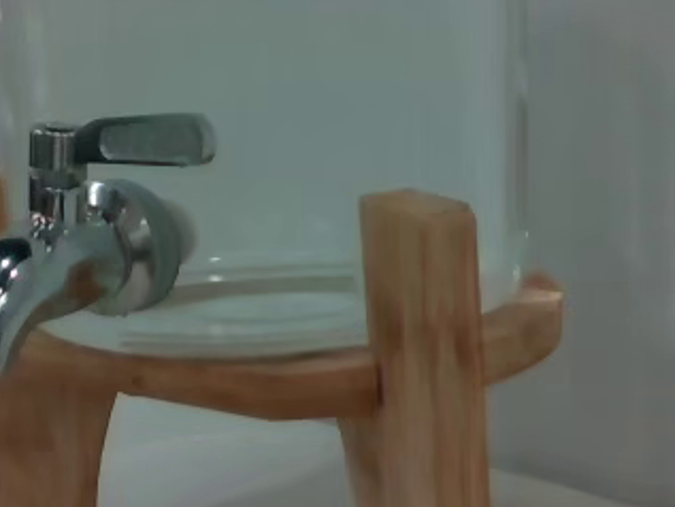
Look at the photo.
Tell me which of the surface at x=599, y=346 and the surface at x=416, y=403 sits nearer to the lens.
It looks like the surface at x=416, y=403 is nearer.

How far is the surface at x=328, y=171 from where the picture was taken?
Close to 12.4 in.

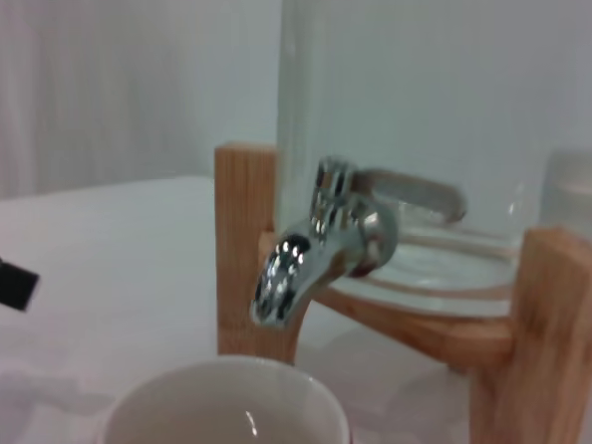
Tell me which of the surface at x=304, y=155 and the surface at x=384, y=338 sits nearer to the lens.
It looks like the surface at x=304, y=155 is nearer.

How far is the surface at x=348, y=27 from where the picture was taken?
Close to 8.4 in.

